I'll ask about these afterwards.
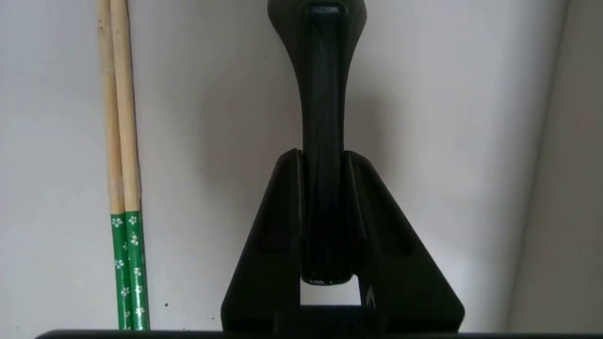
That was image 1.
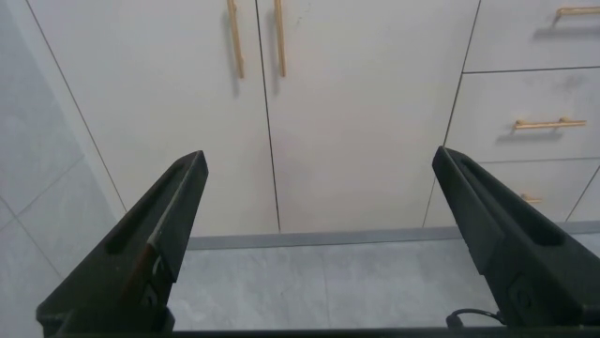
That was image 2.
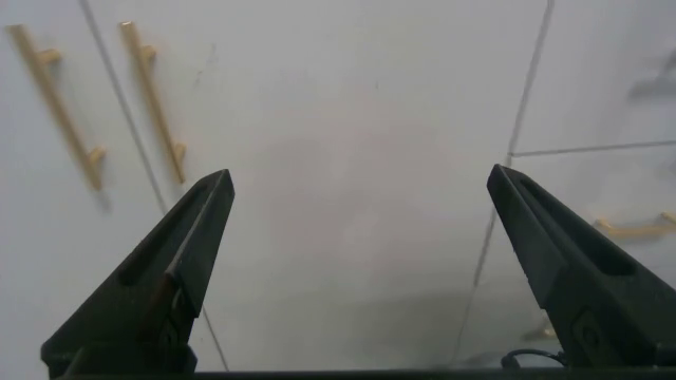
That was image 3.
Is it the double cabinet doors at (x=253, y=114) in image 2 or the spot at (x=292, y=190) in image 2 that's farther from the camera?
spot at (x=292, y=190) in image 2

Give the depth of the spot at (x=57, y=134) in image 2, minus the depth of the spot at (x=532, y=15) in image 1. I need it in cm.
47.3

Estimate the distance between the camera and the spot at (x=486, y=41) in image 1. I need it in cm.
14.8

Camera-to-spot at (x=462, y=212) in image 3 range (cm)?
43.4

